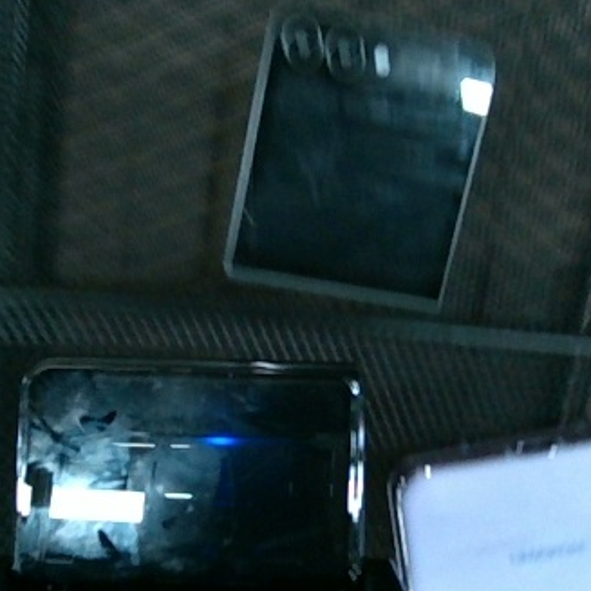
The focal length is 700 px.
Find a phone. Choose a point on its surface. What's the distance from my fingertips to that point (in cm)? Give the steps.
Where the fingertips would meet: pixel (193, 586), depth ≈ 16.4 cm
Phone: pixel (369, 111), depth ≈ 21.5 cm
Forward = object depth - fingertip depth = 21.5 - 16.4 = 5.1 cm
Right of the fingertips ≈ 5.1 cm
Down from the fingertips ≈ -12.8 cm
Total distance = sqrt(forward^2 + right^2 + down^2) = sqrt(5.1^2 + 5.1^2 + (-12.8)^2) = 14.7 cm
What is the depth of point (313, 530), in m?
0.143
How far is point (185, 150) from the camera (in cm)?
29.1
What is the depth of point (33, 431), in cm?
14.5
